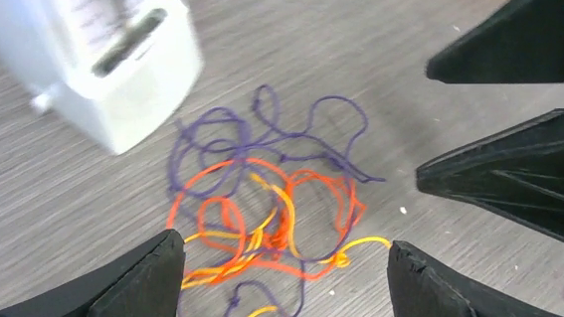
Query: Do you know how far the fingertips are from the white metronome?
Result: ~150 mm
